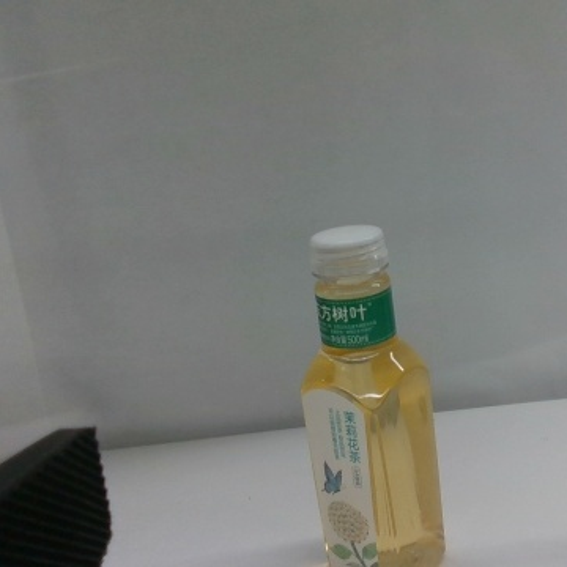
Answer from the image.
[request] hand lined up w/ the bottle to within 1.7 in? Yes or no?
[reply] No
